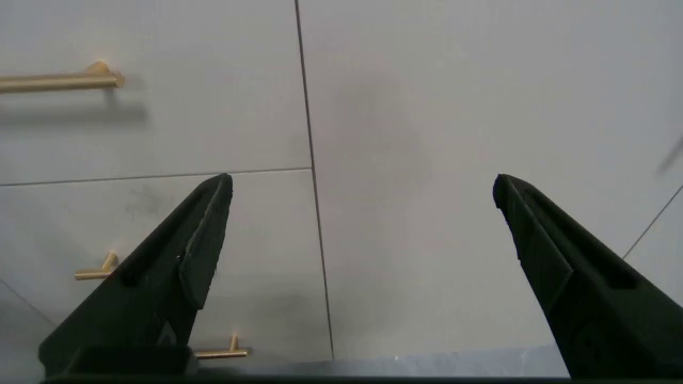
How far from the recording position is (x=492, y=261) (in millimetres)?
419

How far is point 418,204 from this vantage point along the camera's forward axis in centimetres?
34.1

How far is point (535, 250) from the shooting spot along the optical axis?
98 millimetres

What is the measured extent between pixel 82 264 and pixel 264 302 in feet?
0.689

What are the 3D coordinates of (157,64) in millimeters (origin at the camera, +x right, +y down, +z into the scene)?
(-123, -87, 233)

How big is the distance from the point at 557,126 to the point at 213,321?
1.564ft

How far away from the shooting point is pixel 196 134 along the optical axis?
0.273 m

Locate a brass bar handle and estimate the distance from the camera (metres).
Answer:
[59,78], 0.214 metres

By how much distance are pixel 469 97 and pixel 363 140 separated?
0.286 feet

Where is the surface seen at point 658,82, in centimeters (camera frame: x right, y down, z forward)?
(24.2, -8.5, 26.1)

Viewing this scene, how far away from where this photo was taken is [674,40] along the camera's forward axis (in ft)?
0.778

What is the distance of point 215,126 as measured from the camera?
26.9 centimetres

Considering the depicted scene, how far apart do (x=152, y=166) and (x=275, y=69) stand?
0.141m

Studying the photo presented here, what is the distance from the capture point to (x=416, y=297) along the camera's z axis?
1.538 feet

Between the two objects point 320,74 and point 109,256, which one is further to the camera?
point 109,256

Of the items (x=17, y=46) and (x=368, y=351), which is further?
(x=368, y=351)

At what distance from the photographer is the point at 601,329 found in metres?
0.071
